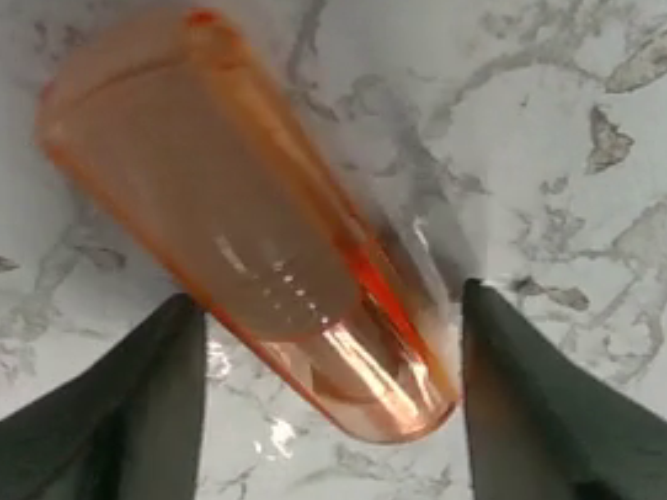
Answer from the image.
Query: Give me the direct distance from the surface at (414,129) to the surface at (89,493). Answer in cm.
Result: 6.7 cm
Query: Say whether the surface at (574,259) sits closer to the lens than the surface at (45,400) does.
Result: no
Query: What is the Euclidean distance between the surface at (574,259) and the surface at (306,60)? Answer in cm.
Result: 5.5 cm
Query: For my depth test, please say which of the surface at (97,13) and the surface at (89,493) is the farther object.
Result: the surface at (97,13)
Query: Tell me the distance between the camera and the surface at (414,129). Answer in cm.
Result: 12.9 cm
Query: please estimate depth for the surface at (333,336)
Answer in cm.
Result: 13.7 cm
